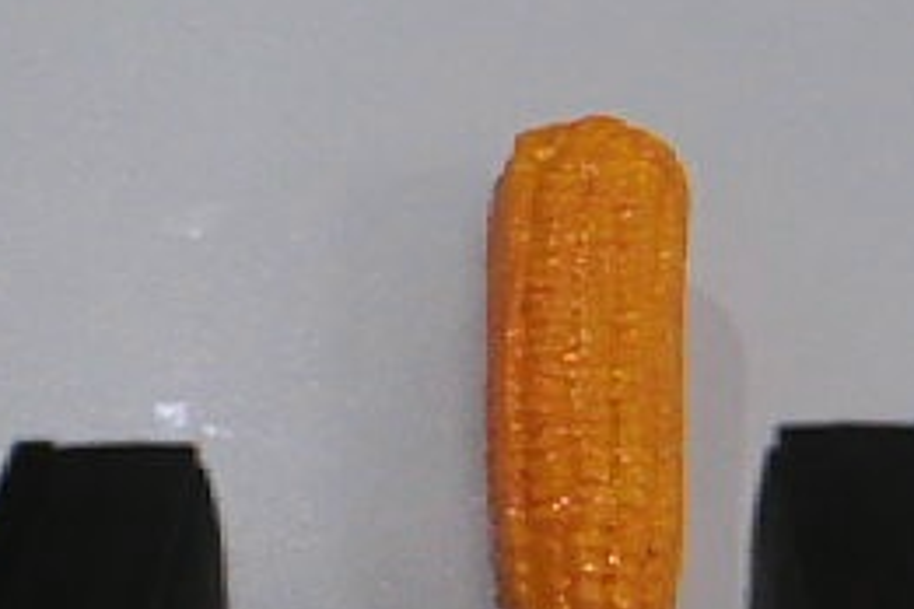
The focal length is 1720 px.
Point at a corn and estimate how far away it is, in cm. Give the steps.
Pixel: (586, 218)
Endpoints: (488, 420), (684, 420)
Size in pixels = 684 − 488 = 196 px
Actual size ≈ 4.0 cm
Distance = focal length × actual size ÷ size in pixels = 1720 × 4.0 ÷ 196 = 35.1 cm
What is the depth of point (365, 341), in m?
0.408
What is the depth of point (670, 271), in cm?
37.5
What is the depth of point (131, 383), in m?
0.403
